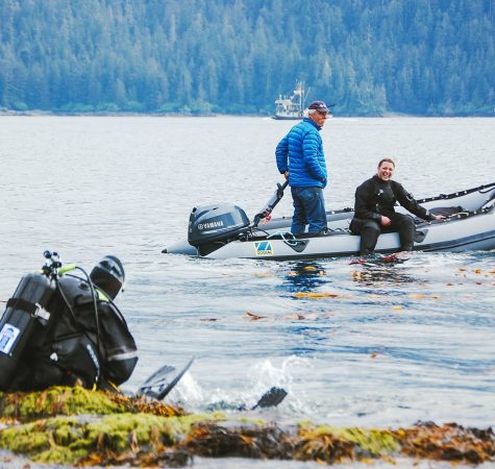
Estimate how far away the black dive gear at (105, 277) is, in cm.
1483.6
